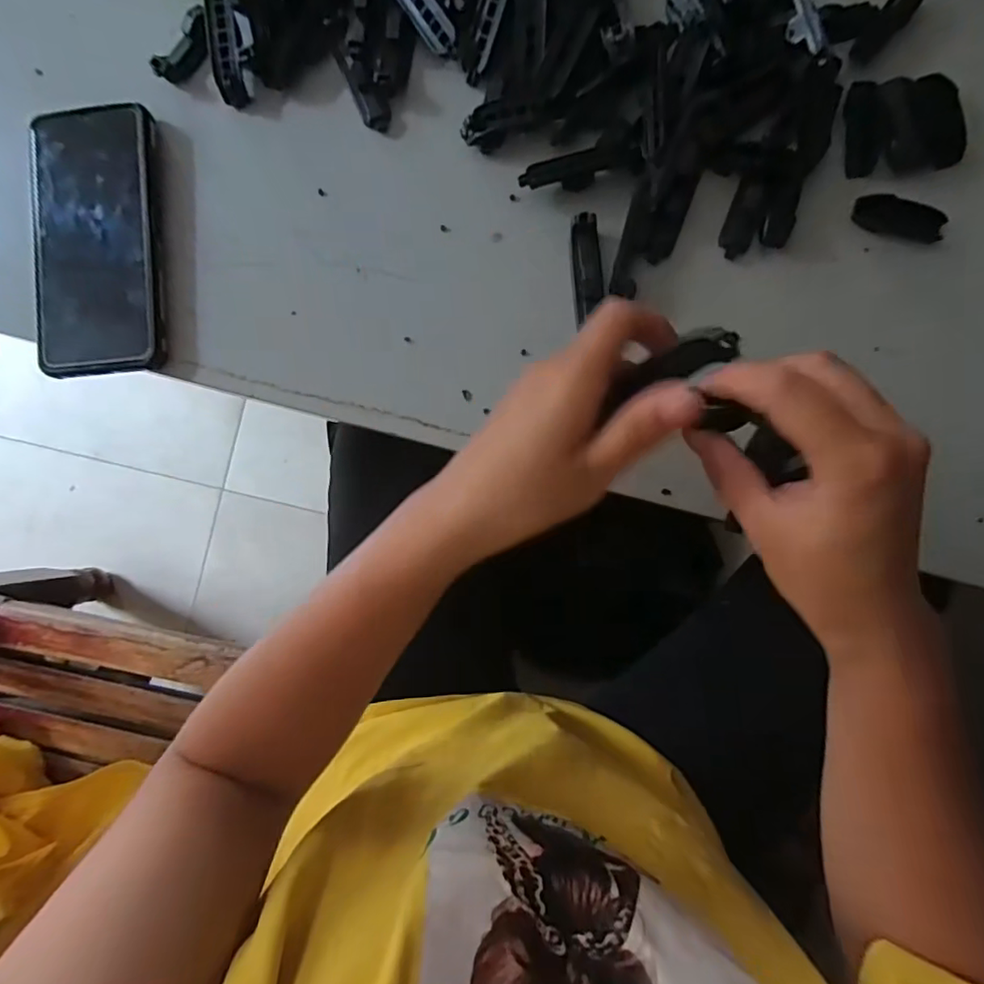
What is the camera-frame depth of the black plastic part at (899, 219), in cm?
34.3
